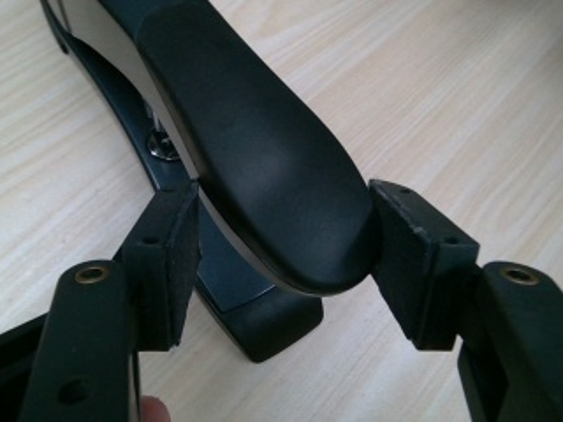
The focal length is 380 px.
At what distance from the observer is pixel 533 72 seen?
0.268 meters

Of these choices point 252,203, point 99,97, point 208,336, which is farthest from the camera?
point 99,97

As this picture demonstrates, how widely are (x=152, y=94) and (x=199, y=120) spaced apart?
3.0cm

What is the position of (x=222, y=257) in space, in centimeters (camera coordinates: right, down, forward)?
(-2.6, 2.1, 16.7)

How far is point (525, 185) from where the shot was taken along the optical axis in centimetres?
23.1

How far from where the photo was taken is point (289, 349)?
6.76 inches

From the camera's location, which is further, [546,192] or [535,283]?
[546,192]

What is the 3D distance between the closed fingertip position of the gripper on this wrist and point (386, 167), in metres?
0.121

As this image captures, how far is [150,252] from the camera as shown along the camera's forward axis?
72 millimetres

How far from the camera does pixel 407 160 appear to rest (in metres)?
0.221

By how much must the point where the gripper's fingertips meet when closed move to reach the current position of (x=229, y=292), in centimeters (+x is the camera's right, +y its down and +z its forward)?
(-2.5, 3.3, 5.0)

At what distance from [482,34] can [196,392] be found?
289 millimetres

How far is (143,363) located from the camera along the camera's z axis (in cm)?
15.8

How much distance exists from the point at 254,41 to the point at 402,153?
11.1 cm

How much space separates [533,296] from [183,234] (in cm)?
6.8

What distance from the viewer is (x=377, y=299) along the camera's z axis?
0.616 feet

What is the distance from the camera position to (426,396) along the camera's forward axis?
176 mm

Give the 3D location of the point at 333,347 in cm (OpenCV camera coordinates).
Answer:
(2.3, 6.2, 17.6)

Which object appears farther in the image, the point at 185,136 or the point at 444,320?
the point at 185,136

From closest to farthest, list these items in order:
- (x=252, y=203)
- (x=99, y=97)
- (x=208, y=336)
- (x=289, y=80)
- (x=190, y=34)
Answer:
(x=252, y=203)
(x=190, y=34)
(x=208, y=336)
(x=99, y=97)
(x=289, y=80)

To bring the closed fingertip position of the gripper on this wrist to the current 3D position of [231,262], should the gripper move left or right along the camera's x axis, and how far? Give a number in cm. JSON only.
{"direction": "left", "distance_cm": 2.5}

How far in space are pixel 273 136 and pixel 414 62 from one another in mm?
188

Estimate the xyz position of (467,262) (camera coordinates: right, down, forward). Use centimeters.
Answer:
(3.6, 1.0, 7.8)

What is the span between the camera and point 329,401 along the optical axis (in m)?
0.167

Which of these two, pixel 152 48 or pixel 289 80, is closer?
pixel 152 48

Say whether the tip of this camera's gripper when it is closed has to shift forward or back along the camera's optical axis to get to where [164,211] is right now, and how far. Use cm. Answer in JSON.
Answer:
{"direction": "back", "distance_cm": 2.6}

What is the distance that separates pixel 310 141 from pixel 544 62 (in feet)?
0.845
